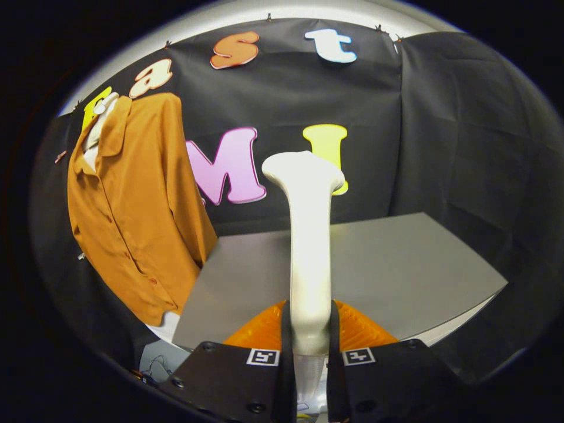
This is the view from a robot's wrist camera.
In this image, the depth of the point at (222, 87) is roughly five hundred fifty-three millimetres.
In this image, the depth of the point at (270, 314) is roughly one hundred twelve millimetres.
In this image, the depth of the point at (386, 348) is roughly fifty-five millimetres.
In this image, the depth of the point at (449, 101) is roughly three hundred eighty-one millimetres.
